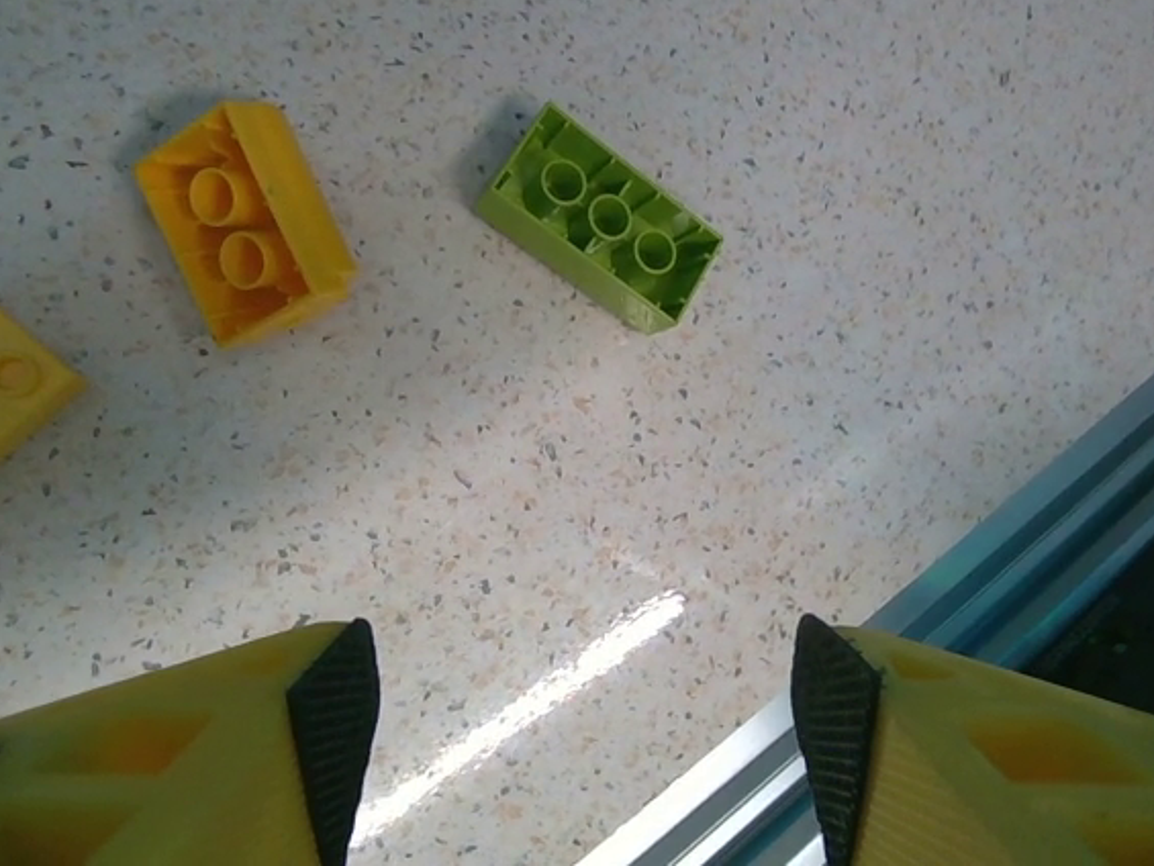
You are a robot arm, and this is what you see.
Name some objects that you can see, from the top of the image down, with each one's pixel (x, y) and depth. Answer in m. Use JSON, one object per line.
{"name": "yellow toy brick", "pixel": [235, 199], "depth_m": 0.177}
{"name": "green toy brick", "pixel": [591, 217], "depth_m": 0.217}

